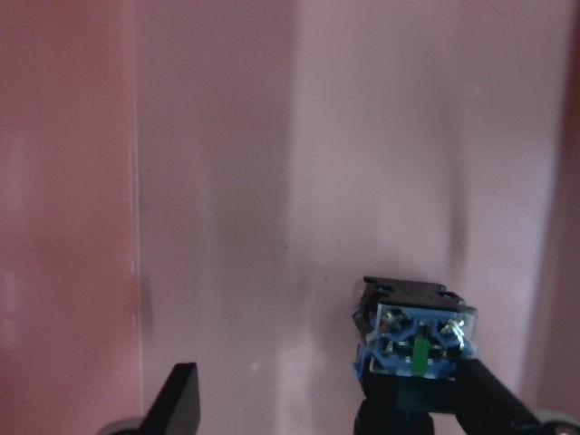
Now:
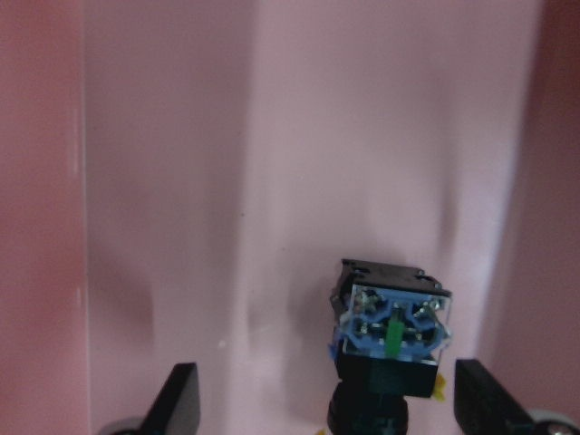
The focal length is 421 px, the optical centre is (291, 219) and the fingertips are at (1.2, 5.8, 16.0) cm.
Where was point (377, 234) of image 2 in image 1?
[398, 251]
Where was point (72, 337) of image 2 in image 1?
[127, 356]
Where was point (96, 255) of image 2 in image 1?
[149, 287]
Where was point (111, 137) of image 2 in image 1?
[162, 178]
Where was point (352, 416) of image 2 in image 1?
[377, 431]
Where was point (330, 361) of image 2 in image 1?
[354, 378]
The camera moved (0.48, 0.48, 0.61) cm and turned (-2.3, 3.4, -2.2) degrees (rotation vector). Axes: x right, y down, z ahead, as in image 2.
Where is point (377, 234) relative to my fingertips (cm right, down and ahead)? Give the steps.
In image 1: (398, 251)
Lens distortion: small
Corrected for the turn = (398, 251) rotated by (2.3, -3.4, 2.2) degrees = (371, 237)
Parallax in x = 371 − 377 = -6 px, too small to triangulate
Depth ≈ 16.0 cm
Right of the camera = (x − centre x) × depth / focal length = (377 − 291) × 16.0 / 421 = 3.3 cm
Down from the camera = (y − centre y) × depth / focal length = (234 − 219) × 16.0 / 421 = 0.6 cm
From the fingertips = (right, down, depth) − fingertips = (3.3, 0.6, 16.0) − (1.2, 5.8, 16.0) = (2.1, -5.2, 0.0) cm
If I closed now, would that point be between the fingertips? no
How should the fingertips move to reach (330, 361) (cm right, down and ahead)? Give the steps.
In image 1: (354, 378)
Lens distortion: small
Corrected for the turn = (354, 378) rotated by (2.3, -3.4, 2.2) degrees = (322, 360)
Parallax in x = 322 − 330 = -8 px, too small to triangulate
Depth ≈ 17.1 cm
Right of the camera = (x − centre x) × depth / focal length = (330 − 291) × 17.1 / 421 = 1.6 cm
Down from the camera = (y − centre y) × depth / focal length = (361 − 219) × 17.1 / 421 = 5.8 cm
From the fingertips = (right, down, depth) − fingertips = (1.6, 5.8, 17.1) − (1.2, 5.8, 16.0) = (0.4, 0.0, 1.1) cm
If I closed now, would that point be between the fingertips? maybe
